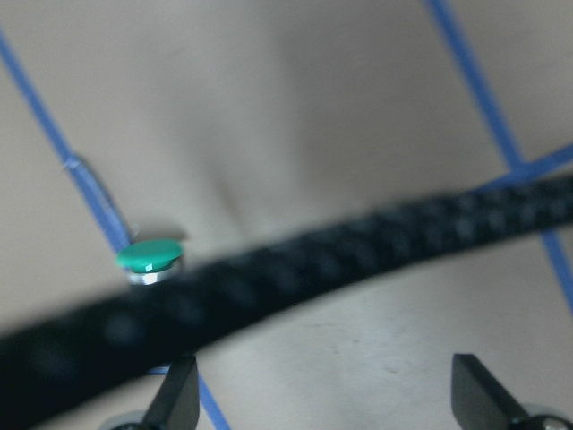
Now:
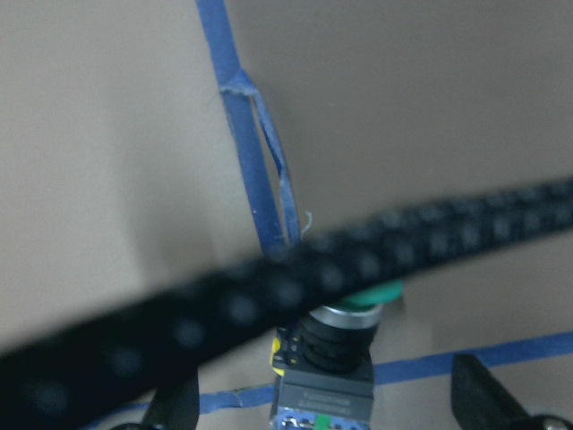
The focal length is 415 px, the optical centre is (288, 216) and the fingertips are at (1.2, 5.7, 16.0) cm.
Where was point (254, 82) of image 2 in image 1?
[79, 157]
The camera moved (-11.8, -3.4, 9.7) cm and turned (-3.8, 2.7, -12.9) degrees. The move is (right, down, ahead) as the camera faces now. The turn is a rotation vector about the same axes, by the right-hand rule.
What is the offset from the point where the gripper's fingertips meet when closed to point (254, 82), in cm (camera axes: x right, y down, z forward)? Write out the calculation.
In image 1: (79, 157)
Lens distortion: small
Corrected for the turn = (79, 157) rotated by (3.8, -2.7, 12.9) degrees = (73, 77)
Disparity in x = 73 − 254 = -181 px
Pixels from centre = 73 − 288 = -215 px
Depth = (focal length × move right − pixels from centre × move ahead) ÷ disparity = (415 × (-11.8) − (-215) × 9.7) ÷ (-181) = (-4897 − (-2085.5)) ÷ (-181) = -2811.5 ÷ (-181) = 15.5 cm
Right of the camera = (x − centre x) × depth ÷ focal length = (254 − 288) × 15.5 ÷ 415 = -1.3 cm
Down from the camera = (y − centre y) × depth ÷ focal length = (82 − 216) × 15.5 ÷ 415 = -5.0 cm
Offset = (right, down, depth) − fingertips = (-1.3, -5.0, 15.5) − (1.2, 5.7, 16.0) = (-2.5, -10.7, -0.5) cm
Is that point where the fingertips would close? no
